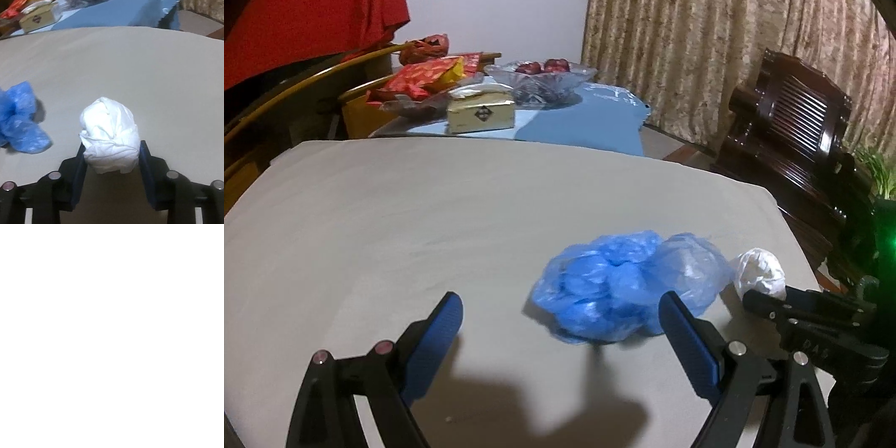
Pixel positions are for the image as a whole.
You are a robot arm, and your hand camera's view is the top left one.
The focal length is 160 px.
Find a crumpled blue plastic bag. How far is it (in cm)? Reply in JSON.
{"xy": [8, 114], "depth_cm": 13.7}
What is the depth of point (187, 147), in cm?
12.9
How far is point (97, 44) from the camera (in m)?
0.265
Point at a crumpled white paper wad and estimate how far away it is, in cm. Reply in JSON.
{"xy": [109, 132], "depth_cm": 10.0}
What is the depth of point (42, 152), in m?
0.149
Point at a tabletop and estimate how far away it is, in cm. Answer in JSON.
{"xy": [138, 72], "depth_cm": 20.1}
